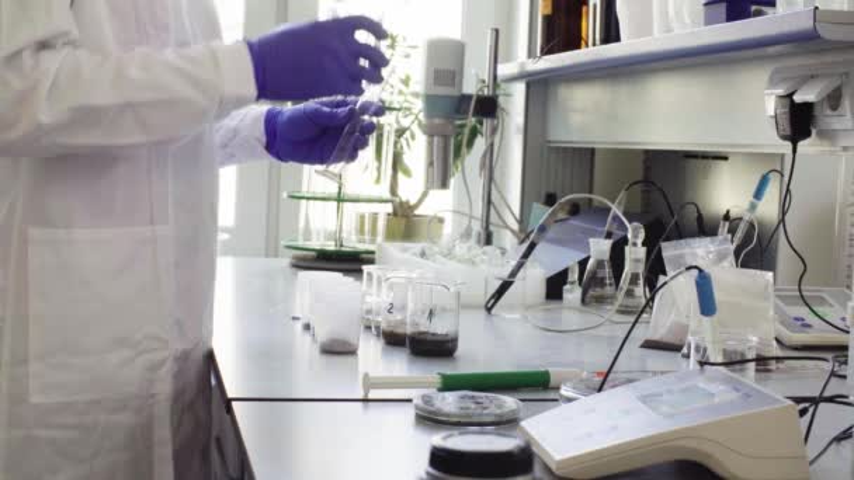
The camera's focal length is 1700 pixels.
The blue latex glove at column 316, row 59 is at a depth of 214 centimetres.
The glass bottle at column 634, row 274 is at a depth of 244 centimetres.
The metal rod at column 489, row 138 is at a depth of 294 centimetres.
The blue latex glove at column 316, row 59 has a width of 9 centimetres.
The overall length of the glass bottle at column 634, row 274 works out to 13 centimetres.
